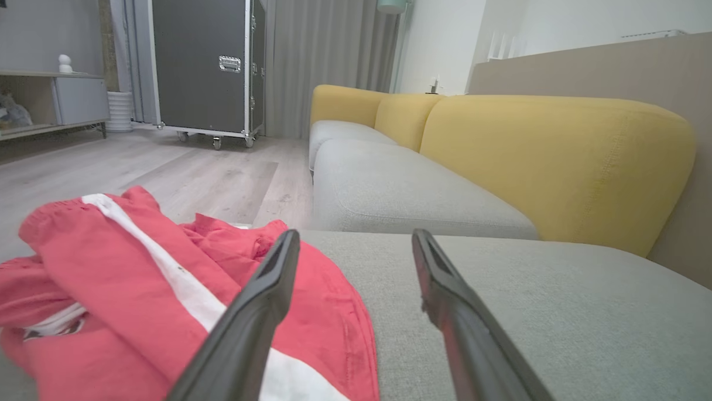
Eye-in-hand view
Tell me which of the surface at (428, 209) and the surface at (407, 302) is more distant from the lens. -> The surface at (428, 209)
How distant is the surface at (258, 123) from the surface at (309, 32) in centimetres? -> 121.7 cm
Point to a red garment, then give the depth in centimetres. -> (125, 273), 19.0 cm
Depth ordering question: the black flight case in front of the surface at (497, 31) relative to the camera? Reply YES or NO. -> NO
